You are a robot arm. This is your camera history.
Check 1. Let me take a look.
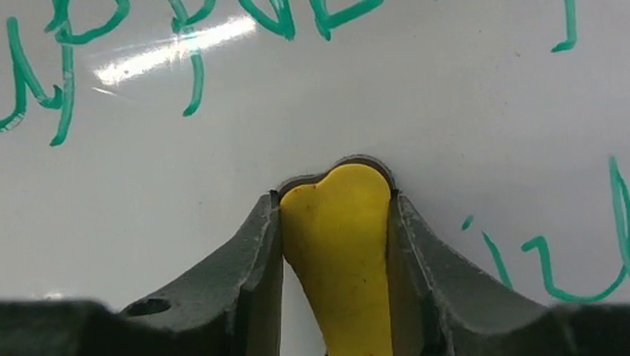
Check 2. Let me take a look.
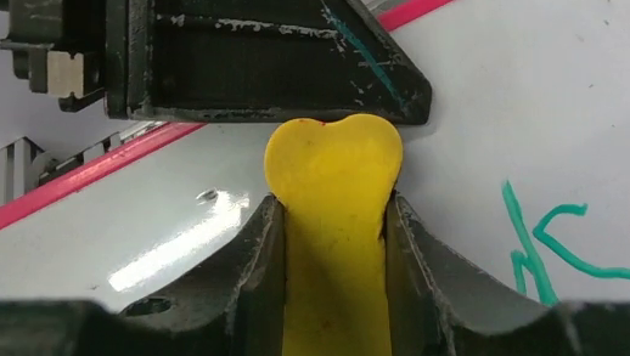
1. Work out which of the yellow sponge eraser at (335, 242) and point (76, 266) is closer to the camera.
The closer one is the yellow sponge eraser at (335, 242).
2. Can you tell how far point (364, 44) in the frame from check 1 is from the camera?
It's 146 mm away.
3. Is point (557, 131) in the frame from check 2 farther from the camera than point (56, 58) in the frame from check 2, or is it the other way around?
It's point (557, 131) in the frame from check 2.
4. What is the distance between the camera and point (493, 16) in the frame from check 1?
144 mm, roughly.
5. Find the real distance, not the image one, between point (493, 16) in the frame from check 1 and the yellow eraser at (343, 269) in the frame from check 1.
Roughly 82 mm.
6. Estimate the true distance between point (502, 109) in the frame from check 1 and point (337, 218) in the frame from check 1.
Close to 59 mm.
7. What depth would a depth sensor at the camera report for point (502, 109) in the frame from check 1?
Depth: 150 mm.
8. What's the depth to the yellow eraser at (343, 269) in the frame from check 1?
Its depth is about 137 mm.
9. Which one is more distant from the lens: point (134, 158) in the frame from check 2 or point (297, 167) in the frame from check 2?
That's point (134, 158) in the frame from check 2.
